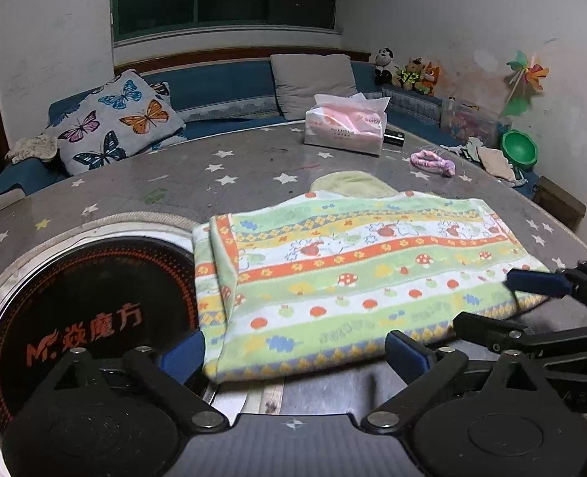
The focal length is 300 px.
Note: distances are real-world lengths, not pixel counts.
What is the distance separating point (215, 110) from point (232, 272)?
167.9 centimetres

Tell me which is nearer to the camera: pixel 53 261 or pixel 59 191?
pixel 53 261

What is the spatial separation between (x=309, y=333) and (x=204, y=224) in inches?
6.15

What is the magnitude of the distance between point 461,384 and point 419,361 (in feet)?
0.086

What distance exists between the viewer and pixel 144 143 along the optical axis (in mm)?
1197

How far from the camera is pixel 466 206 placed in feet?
0.971

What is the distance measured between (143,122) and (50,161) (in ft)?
1.605

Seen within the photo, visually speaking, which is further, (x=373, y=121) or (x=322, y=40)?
(x=322, y=40)

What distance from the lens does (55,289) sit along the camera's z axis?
209mm

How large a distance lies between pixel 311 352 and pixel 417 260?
111 mm

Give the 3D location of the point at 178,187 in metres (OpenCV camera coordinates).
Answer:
(-0.139, -0.063, 0.341)

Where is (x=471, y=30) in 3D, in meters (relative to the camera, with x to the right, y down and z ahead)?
(1.151, -1.398, 1.355)

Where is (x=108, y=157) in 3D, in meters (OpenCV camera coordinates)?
(-0.803, -0.367, 1.101)

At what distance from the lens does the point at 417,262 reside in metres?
0.210

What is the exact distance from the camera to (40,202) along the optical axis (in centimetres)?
32.8

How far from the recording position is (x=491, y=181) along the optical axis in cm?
41.1

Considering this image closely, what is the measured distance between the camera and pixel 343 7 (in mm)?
2236

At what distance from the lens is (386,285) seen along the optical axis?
19.7cm

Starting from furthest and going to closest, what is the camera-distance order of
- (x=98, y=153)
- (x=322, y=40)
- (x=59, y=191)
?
(x=322, y=40)
(x=98, y=153)
(x=59, y=191)

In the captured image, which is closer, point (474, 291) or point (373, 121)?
point (474, 291)

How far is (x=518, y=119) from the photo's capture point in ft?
4.376

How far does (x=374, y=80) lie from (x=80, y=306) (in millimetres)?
2390

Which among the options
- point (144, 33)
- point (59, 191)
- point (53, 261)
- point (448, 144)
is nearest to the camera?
point (53, 261)
